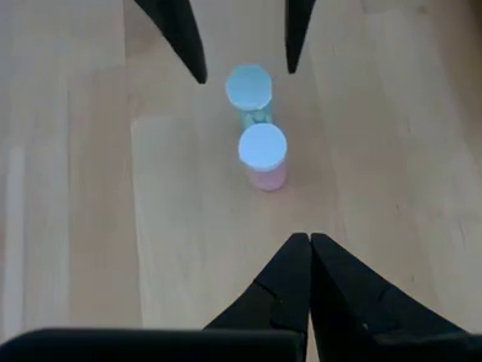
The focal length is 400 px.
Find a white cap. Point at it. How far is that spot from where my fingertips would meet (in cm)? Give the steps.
Where the fingertips would meet: at (309, 253), depth ≈ 11.0 cm
White cap: at (262, 140), depth ≈ 21.9 cm
Ahead = object depth - fingertip depth = 21.9 - 11.0 = 10.9 cm
Right of the fingertips ≈ -1.6 cm
Down from the fingertips ≈ -4.3 cm
Total distance = √(ahead² + right² + down²) = √(10.9² + (-1.6)² + (-4.3)²) = 11.8 cm
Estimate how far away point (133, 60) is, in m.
0.309
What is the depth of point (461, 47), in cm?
29.5
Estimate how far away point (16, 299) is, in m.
0.265
